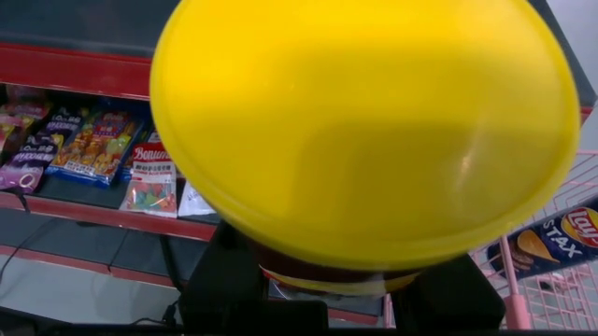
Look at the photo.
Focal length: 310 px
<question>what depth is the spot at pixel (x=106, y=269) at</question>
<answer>~101.7 centimeters</answer>
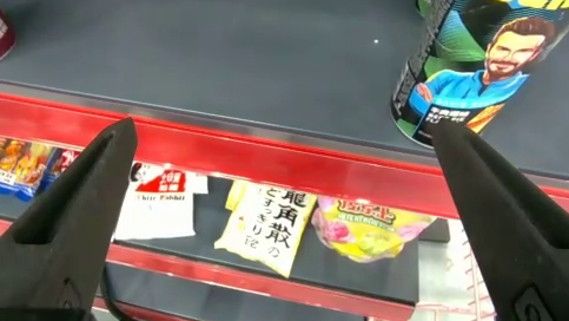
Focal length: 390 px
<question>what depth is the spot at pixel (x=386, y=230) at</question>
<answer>~57.7 centimeters</answer>
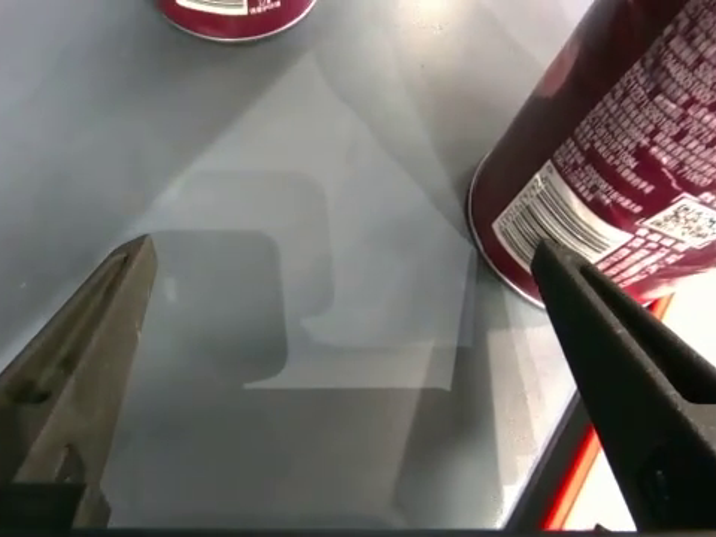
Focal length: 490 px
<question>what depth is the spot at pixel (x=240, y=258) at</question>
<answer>~14.7 centimeters</answer>
